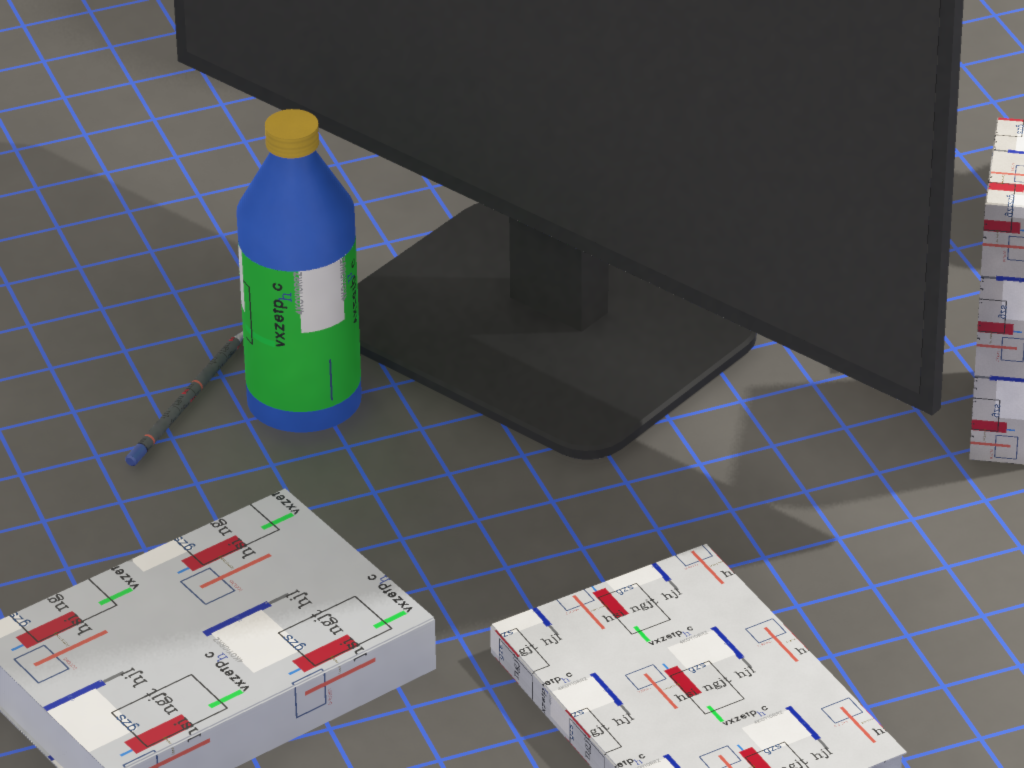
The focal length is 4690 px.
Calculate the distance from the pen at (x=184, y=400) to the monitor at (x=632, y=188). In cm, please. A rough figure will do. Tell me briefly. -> About 29 cm apart.
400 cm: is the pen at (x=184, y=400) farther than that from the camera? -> no
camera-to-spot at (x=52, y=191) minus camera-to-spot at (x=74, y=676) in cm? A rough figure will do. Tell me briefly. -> Estimated 42 cm.
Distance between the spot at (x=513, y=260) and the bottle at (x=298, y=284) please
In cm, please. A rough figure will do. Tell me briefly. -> Just about 18 cm.
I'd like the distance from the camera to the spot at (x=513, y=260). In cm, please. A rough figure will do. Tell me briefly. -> Around 278 cm.
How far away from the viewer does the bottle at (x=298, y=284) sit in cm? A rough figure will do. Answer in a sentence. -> It's 265 cm away.
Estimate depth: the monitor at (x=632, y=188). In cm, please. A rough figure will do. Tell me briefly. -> Around 267 cm.
